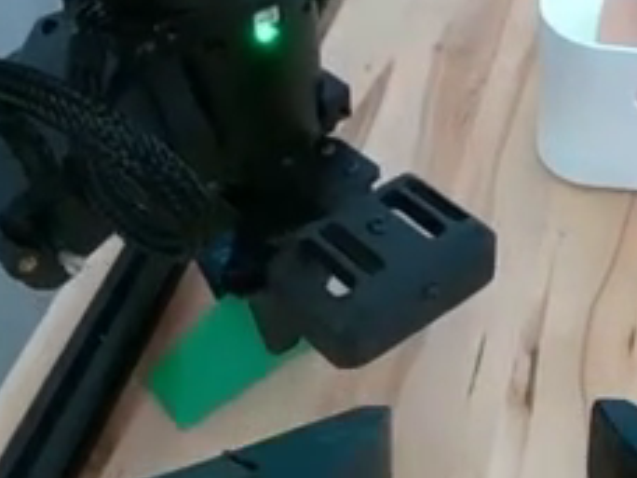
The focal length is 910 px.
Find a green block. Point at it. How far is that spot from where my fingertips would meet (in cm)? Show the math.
Where the fingertips would meet: pixel (492, 444), depth ≈ 11.0 cm
Green block: pixel (216, 361), depth ≈ 34.1 cm
Ahead = object depth - fingertip depth = 34.1 - 11.0 = 23.1 cm
Right of the fingertips ≈ -8.2 cm
Down from the fingertips ≈ 1.0 cm
Total distance = √(ahead² + right² + down²) = √(23.1² + (-8.2)² + 1.0²) = 24.5 cm
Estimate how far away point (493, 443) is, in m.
0.33
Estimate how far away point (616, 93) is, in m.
0.36
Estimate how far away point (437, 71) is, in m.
0.45
